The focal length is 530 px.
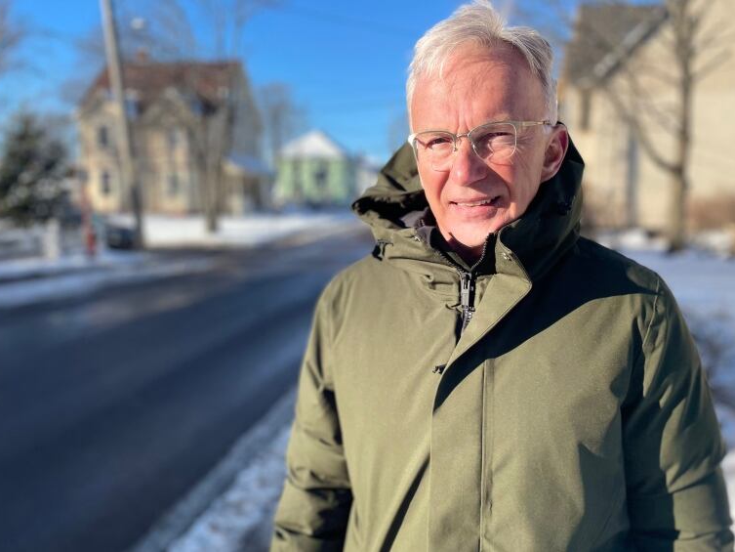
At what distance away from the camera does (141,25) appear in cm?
1927

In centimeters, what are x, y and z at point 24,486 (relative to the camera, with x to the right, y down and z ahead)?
(-236, 145, 366)

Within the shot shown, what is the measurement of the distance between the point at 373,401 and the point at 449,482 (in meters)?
0.27

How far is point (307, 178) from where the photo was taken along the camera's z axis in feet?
229

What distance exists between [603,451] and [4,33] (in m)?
22.6

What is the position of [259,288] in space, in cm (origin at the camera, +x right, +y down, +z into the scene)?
(-233, 27, 1144)

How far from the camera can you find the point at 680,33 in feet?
36.9

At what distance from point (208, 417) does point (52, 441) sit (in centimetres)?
122

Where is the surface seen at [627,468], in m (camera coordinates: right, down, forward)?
(0.60, 0.44, 1.23)

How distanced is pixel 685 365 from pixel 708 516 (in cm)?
37

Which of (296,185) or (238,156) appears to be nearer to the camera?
(238,156)

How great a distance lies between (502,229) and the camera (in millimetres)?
1180

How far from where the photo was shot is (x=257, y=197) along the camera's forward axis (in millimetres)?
44133

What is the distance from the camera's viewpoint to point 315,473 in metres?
1.50

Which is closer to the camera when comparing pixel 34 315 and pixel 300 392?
pixel 300 392

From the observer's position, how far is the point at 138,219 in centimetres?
1752

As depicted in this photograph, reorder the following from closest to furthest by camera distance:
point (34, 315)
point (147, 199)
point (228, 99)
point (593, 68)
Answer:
point (34, 315) < point (593, 68) < point (228, 99) < point (147, 199)

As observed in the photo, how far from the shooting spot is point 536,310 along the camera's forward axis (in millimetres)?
1213

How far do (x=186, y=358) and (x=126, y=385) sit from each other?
1014mm

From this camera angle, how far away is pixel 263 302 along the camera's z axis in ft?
32.4

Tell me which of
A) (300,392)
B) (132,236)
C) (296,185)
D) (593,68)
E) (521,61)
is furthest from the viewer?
(296,185)

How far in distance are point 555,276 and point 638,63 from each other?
716 inches

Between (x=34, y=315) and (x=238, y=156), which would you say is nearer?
(x=34, y=315)
